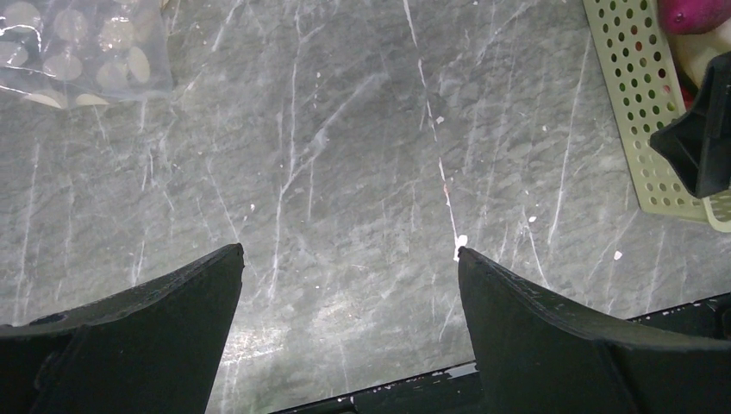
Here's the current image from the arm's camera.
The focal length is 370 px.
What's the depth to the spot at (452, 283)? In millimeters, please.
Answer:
Estimated at 388 mm.
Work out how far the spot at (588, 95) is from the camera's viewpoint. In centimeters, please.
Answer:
Looks like 38.6 cm.
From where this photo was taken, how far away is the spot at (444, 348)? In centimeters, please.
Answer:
About 39.2 cm from the camera.
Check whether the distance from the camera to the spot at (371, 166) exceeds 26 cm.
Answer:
yes
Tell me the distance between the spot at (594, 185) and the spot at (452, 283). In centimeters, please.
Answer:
Looks like 18.5 cm.
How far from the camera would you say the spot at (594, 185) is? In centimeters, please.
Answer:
Maybe 39.3 cm.
